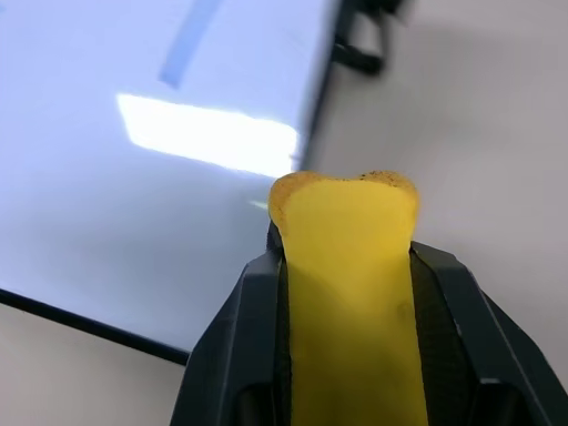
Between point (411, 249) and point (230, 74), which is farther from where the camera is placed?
point (230, 74)

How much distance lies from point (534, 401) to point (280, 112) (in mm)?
107

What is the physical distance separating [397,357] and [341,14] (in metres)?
0.107

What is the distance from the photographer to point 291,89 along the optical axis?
140 millimetres

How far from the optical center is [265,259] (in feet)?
0.300

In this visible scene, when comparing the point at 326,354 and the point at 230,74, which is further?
the point at 230,74

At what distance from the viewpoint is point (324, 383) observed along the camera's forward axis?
0.265ft

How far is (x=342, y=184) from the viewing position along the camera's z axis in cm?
9.5

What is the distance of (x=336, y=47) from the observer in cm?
14.0

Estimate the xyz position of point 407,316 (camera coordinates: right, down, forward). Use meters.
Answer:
(0.025, 0.021, 0.086)

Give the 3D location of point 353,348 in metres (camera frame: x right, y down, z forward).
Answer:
(0.013, 0.026, 0.082)

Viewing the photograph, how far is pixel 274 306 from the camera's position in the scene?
0.237 feet

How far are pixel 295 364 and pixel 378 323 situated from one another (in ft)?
0.059

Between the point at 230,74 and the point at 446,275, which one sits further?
the point at 230,74

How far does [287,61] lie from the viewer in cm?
14.1

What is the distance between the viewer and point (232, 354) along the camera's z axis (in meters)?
0.064

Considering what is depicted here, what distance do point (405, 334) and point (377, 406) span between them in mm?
15
